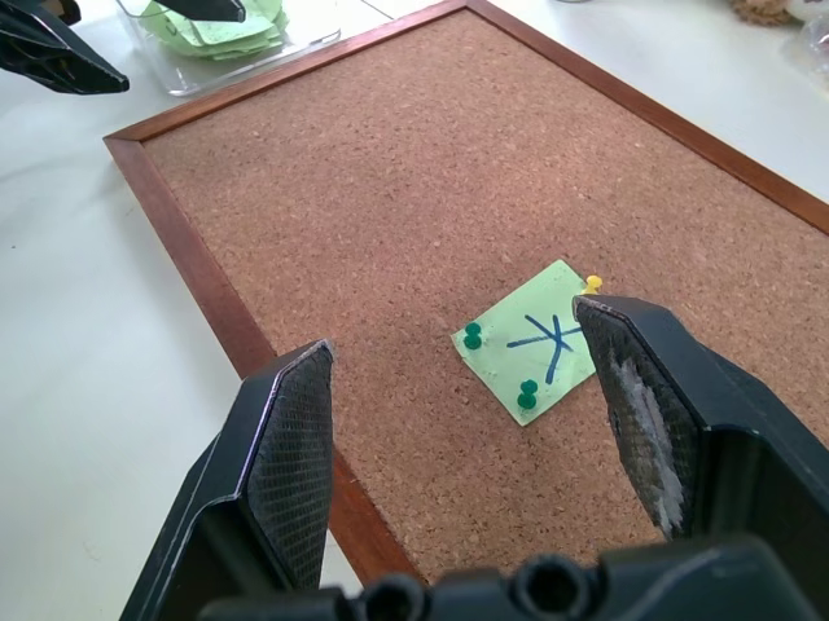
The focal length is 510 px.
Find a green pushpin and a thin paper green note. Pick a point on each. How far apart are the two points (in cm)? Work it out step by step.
Green pushpin: at (527, 387), depth ≈ 22.2 cm
Thin paper green note: at (534, 342), depth ≈ 23.8 cm
Difference across the image ≈ 2.0 cm
Depth difference = 23.8 − 22.2 = 1.6 cm
Total distance = √(difference across the image² + depth difference²) = √(2.0² + 1.6²) = 2.6 cm
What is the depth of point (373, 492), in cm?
20.1
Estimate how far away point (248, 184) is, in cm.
29.2
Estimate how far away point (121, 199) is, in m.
0.30
